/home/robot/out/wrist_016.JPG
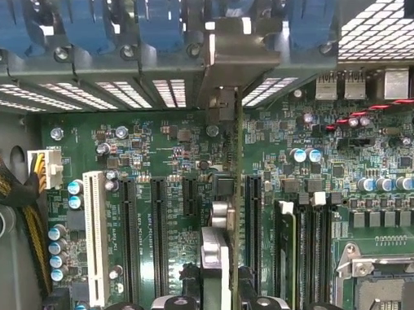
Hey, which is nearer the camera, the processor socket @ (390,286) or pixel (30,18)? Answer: Pixel (30,18).
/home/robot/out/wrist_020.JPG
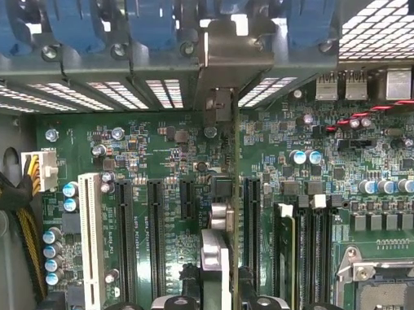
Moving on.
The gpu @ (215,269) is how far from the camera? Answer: 5.1 inches.
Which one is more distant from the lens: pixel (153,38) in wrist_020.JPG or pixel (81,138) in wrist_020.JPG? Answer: Pixel (81,138) in wrist_020.JPG.
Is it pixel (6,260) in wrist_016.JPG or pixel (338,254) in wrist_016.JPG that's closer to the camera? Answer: Pixel (6,260) in wrist_016.JPG.
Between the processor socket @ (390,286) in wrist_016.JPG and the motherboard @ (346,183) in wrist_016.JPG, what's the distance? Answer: 3.1 inches.
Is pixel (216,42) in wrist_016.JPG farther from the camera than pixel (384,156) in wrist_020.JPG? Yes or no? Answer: No.
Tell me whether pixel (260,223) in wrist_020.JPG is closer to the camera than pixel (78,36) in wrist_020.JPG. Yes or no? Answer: No.
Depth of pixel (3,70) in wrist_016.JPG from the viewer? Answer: 3.9 inches.
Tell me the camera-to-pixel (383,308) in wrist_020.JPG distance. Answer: 8.4 inches.
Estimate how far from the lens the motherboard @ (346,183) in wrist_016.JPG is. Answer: 8.6 inches.
